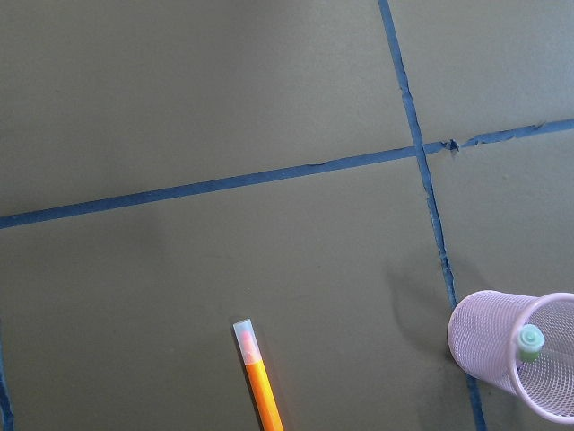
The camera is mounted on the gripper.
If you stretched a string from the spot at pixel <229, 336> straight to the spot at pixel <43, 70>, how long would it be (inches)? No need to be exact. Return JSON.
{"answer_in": 12}

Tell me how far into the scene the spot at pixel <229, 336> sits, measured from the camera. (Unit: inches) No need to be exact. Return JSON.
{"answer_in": 15}

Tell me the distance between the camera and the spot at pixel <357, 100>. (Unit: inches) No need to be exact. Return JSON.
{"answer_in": 16}

